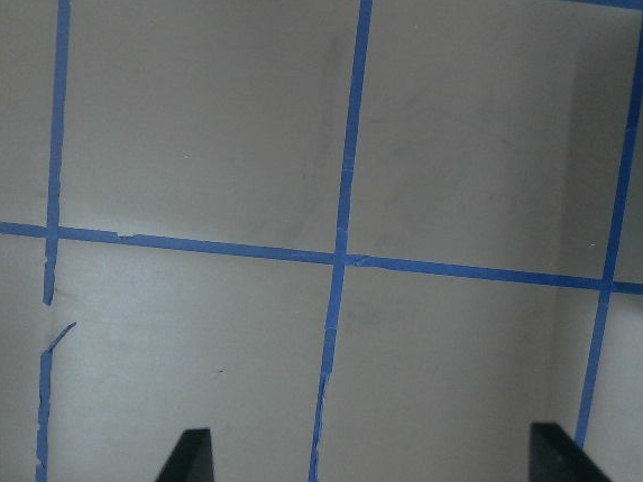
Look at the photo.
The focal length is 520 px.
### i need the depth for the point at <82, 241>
about 451 mm

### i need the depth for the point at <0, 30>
about 432 mm

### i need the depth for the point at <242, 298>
about 459 mm

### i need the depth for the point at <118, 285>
about 456 mm

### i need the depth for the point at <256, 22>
about 434 mm

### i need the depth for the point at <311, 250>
about 455 mm

